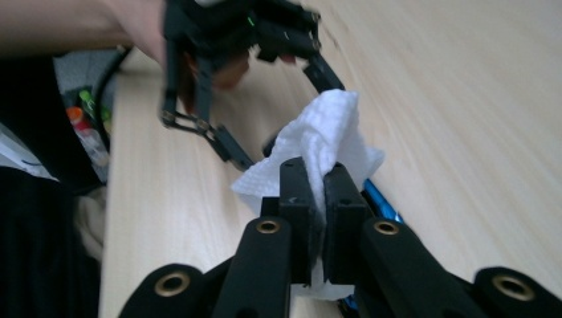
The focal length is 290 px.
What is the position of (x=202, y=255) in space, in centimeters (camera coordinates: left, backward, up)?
(5.9, -21.7, -7.3)

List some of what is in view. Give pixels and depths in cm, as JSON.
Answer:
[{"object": "white wipe", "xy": [318, 142], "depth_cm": 9.5}]

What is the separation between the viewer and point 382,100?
29.3 centimetres

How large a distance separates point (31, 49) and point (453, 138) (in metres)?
0.418

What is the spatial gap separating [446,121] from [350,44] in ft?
0.475

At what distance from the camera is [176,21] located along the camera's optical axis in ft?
0.605

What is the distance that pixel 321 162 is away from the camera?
9.3 cm

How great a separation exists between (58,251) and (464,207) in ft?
1.277

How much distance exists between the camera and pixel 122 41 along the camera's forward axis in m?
0.277

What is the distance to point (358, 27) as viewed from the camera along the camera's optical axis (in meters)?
0.364

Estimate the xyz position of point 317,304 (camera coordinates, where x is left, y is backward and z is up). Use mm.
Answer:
(-25, -194, -98)

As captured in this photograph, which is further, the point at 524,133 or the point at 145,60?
the point at 145,60

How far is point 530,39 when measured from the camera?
0.331m

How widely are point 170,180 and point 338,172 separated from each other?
20.2 cm

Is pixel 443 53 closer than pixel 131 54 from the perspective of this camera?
Yes

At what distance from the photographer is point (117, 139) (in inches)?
11.12

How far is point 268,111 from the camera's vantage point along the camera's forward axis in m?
0.292

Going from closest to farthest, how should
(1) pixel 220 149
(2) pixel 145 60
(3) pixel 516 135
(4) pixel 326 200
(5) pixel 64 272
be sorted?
(4) pixel 326 200
(1) pixel 220 149
(3) pixel 516 135
(5) pixel 64 272
(2) pixel 145 60
